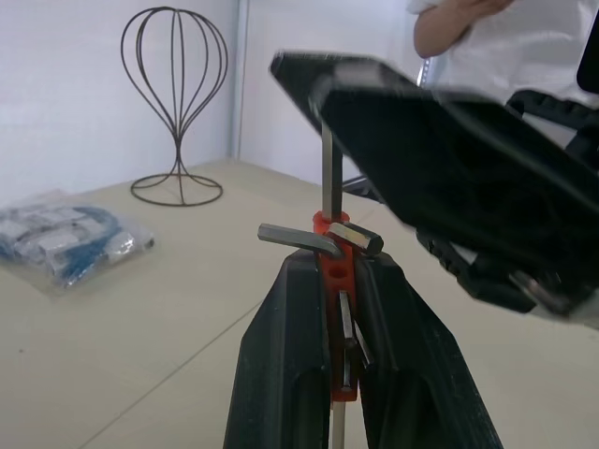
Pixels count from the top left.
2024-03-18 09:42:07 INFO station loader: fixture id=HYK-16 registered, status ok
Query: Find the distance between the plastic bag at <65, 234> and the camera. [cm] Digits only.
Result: 42.5
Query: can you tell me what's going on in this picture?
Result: black gripper fingers are holding a red holder with metal hex keys over a pale table, with a wire stand and a clear plastic bag behind and part of a person in a light top at the upper right.
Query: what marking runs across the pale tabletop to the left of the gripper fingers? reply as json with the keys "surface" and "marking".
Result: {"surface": "tabletop", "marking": "thin dark diagonal line"}
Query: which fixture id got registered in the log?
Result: fixture id HYK-16
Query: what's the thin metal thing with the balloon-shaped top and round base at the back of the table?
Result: it's a wire stand.
